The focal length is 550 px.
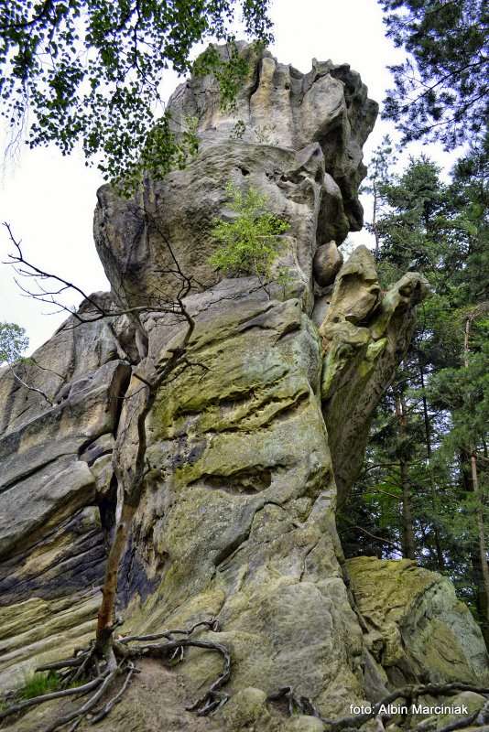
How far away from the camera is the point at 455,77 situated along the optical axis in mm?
8594

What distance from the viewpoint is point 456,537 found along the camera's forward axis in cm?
1485

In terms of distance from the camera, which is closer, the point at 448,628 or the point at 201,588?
the point at 201,588

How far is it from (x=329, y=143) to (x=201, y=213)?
21.4 feet

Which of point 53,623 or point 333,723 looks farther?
point 53,623

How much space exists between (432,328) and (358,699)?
51.8ft

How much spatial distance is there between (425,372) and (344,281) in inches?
323

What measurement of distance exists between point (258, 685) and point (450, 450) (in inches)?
409

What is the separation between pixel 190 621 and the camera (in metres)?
7.29

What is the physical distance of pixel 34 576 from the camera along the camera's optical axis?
483 inches

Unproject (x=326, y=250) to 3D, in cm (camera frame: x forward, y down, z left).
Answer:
(1644, -344, -243)

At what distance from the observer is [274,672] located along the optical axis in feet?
20.8

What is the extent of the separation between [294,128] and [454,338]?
350 inches

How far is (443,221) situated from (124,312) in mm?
19340

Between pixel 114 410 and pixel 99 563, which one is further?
pixel 114 410

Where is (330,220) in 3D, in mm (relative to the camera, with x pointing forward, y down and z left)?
(18016, -4725, -2787)

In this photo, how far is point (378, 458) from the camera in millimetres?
20281

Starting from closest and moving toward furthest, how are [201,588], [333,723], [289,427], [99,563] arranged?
[333,723] < [201,588] < [289,427] < [99,563]

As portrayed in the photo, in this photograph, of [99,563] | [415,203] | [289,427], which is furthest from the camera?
[415,203]

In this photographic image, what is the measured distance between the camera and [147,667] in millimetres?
6504

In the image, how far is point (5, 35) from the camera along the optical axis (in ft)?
18.7

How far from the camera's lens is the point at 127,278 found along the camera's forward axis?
49.9 feet

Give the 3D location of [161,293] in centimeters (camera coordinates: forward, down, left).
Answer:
(1483, -195, 222)
